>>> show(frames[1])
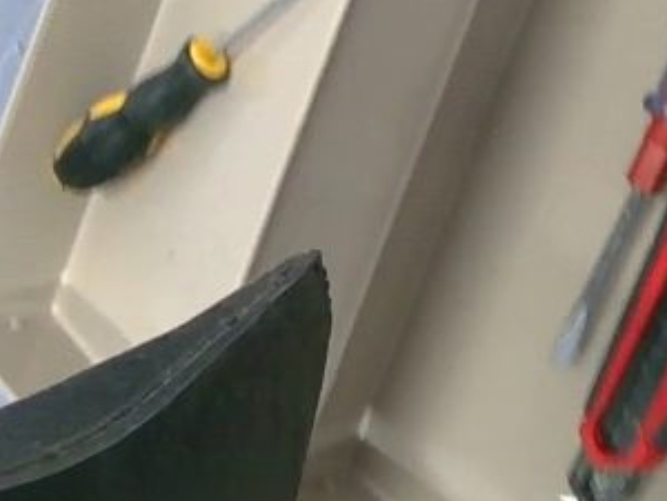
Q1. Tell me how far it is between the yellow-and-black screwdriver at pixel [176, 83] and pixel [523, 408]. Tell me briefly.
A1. Roughly 6.4 inches in a straight line.

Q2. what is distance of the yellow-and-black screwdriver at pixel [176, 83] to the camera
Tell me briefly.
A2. Looks like 13.8 inches.

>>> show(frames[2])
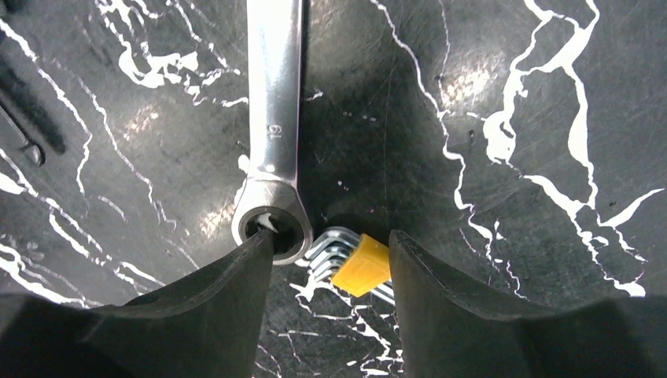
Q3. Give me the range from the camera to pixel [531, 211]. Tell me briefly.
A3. Estimated at 5.6 inches.

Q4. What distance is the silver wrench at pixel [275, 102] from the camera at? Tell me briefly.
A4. Approximately 5.0 inches.

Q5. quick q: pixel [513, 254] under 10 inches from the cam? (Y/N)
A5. Y.

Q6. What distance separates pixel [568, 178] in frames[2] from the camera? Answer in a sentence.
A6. I'd estimate 5.3 inches.

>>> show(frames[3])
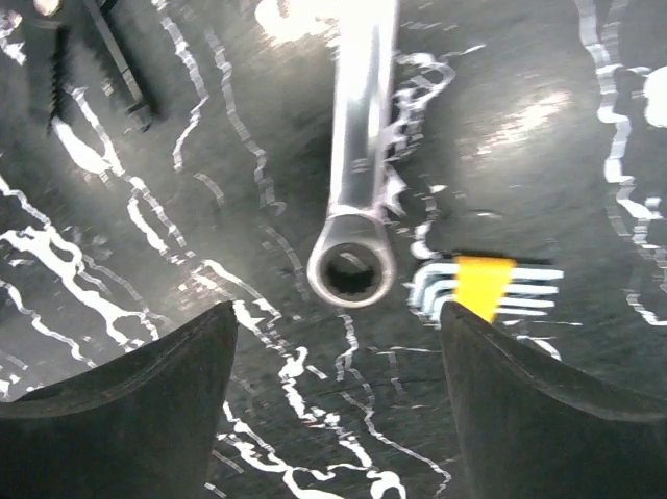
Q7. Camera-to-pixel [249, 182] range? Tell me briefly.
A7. 7.4 inches.

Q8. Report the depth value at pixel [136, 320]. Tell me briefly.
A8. Estimated at 9.0 inches.

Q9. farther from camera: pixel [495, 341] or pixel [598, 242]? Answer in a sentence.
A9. Pixel [598, 242] is further.

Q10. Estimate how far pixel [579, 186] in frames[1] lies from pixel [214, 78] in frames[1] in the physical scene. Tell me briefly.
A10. About 5.3 inches, straight-line.

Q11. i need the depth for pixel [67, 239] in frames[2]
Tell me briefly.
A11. 6.9 inches or so.

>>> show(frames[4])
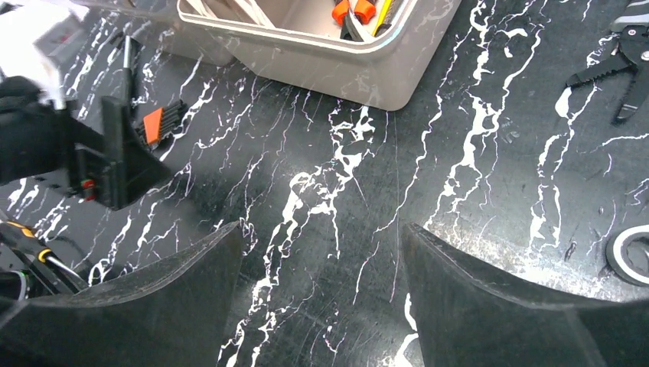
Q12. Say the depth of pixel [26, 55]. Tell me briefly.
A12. Somewhere near 9.5 inches.

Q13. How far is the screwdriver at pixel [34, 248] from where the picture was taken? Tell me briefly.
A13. Roughly 16.9 inches from the viewpoint.

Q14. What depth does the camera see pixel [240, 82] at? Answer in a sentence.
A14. The camera is 15.5 inches from pixel [240, 82].

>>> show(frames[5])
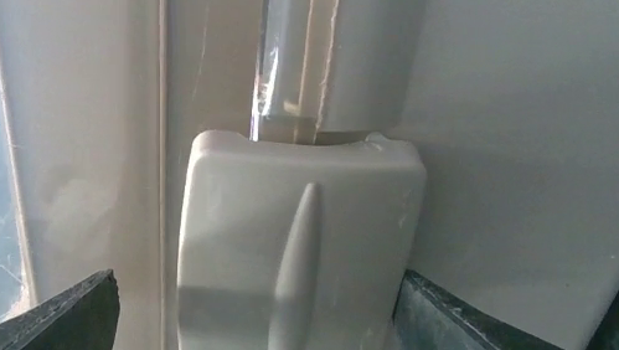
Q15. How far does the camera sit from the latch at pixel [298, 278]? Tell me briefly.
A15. 5.0 inches from the camera.

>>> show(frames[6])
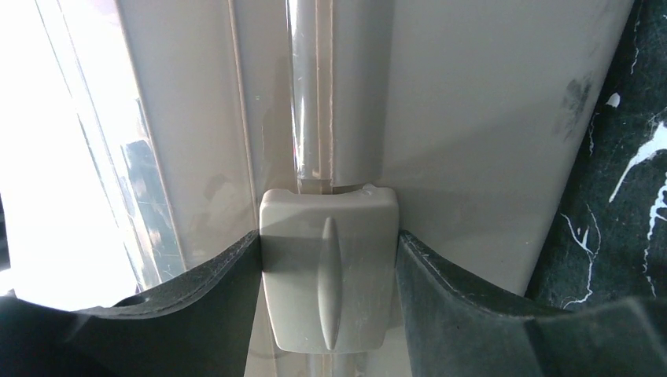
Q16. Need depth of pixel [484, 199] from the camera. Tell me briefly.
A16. Approximately 5.4 inches.

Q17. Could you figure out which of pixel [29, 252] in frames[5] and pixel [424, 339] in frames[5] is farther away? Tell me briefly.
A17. Looks like pixel [29, 252] in frames[5].

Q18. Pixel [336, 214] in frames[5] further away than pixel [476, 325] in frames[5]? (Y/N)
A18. Y.

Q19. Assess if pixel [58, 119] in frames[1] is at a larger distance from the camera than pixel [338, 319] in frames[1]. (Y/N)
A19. Y.

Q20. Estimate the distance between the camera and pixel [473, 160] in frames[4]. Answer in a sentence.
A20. The camera is 10.4 inches from pixel [473, 160] in frames[4].

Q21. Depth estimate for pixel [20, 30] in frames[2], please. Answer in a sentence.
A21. I'd say 4.9 inches.

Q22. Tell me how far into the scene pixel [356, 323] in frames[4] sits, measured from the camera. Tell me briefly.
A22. Estimated at 10.2 inches.

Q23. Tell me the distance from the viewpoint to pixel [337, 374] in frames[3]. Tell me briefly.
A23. Close to 9.1 inches.

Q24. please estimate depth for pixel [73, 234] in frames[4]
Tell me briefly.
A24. Estimated at 16.6 inches.

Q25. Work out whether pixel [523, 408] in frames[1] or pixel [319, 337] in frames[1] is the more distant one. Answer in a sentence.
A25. I think pixel [523, 408] in frames[1].

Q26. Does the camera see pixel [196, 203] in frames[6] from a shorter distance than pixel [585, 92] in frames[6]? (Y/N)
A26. N.

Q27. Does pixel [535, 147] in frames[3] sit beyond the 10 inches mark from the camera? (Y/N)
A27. N.

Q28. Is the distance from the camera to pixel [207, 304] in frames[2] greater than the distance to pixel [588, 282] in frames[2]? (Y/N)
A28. N.

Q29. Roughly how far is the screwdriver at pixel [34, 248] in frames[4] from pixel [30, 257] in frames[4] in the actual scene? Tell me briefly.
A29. Looks like 0.5 inches.

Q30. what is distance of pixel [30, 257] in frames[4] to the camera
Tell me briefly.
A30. 17.0 inches or so.

